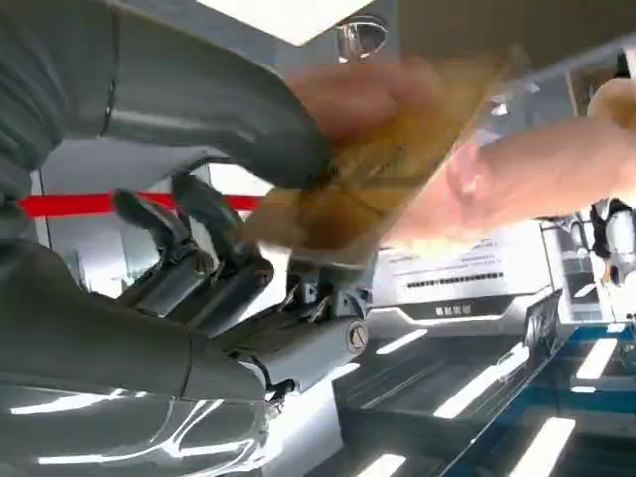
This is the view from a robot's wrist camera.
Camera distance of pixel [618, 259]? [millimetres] 1624mm
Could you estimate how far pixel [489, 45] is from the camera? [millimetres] 149mm
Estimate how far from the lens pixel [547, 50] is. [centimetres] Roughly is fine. 14cm
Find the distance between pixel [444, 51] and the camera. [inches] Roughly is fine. 6in
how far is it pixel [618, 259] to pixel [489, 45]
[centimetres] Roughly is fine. 185cm
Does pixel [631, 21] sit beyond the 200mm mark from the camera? No
